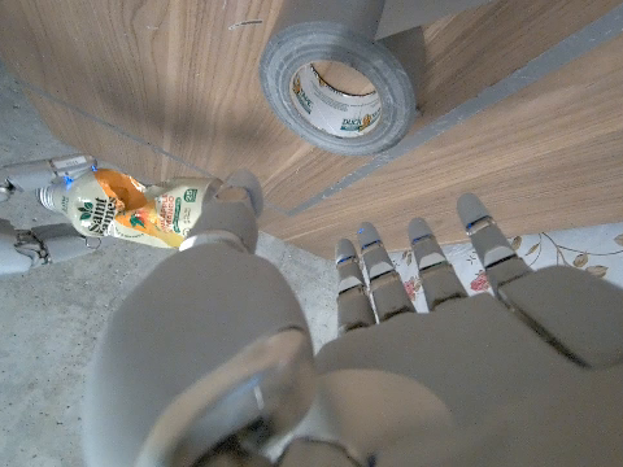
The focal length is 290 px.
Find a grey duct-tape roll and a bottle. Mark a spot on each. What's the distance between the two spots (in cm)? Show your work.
Grey duct-tape roll: pixel (354, 123), depth ≈ 27.4 cm
Bottle: pixel (117, 208), depth ≈ 27.1 cm
Offset across the image ≈ 23.5 cm
Depth offset = 27.4 - 27.1 = 0.3 cm
Straight-line distance = √(offset across the image² + depth offset²) = √(23.5² + 0.3²) = 23.5 cm
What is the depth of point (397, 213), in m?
0.50
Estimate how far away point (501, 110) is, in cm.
26.1
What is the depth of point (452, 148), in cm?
32.3
